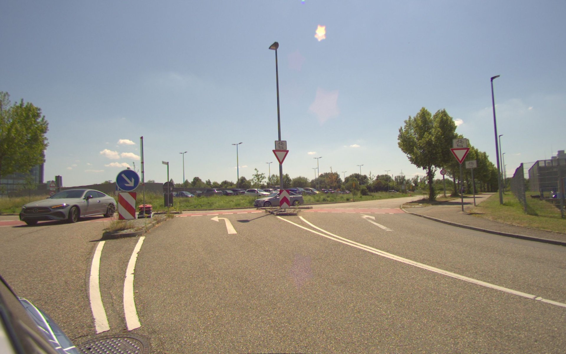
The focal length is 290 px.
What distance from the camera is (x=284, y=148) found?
1435cm

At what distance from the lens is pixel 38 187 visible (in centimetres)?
3770

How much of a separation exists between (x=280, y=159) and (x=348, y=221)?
4.55m

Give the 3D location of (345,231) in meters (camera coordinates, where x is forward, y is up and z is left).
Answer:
(10.26, -1.89, -2.34)

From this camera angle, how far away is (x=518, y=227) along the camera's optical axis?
420 inches

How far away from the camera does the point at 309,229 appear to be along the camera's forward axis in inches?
414

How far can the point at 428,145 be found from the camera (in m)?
22.3

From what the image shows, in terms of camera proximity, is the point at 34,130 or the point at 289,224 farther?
the point at 34,130

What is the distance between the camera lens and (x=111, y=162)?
8.23m

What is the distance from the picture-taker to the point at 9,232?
447 inches

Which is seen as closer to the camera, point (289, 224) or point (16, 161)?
point (289, 224)

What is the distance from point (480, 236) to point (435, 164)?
46.5 ft

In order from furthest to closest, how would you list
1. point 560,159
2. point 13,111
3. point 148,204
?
point 560,159
point 148,204
point 13,111

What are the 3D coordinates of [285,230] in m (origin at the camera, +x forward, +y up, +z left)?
(10.09, -1.82, -0.23)

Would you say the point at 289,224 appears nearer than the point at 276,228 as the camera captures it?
No

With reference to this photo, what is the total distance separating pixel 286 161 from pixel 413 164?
13.1m

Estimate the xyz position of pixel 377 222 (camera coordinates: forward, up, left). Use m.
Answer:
(14.25, -2.19, -4.81)

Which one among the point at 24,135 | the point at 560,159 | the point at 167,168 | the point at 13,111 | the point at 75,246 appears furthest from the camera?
the point at 560,159

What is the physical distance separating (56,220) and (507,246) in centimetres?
1559

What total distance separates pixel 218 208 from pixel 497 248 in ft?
91.6

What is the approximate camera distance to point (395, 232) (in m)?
10.4

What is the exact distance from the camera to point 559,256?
6.73 meters

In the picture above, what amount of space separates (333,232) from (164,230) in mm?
6037
